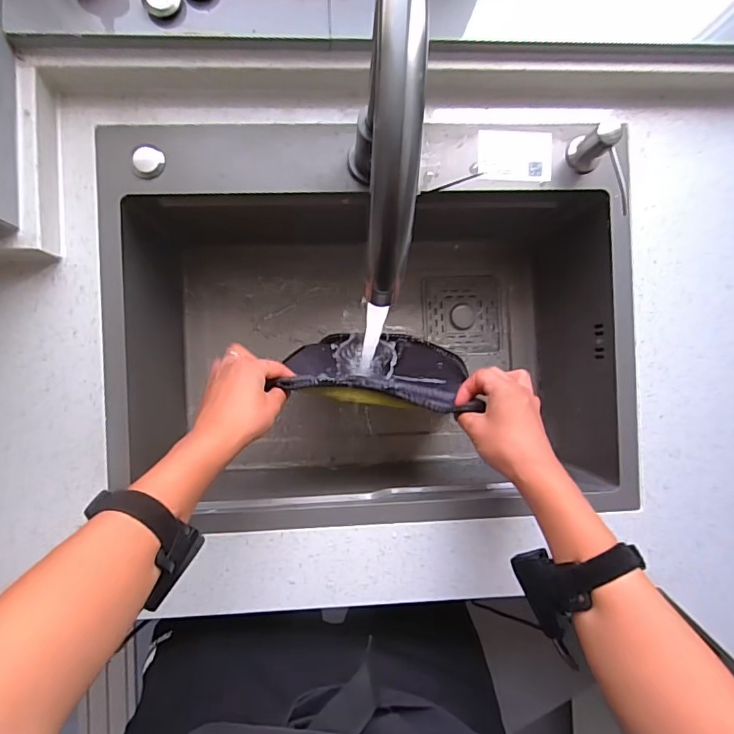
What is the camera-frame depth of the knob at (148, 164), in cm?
52.8
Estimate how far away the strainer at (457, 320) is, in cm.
78.0
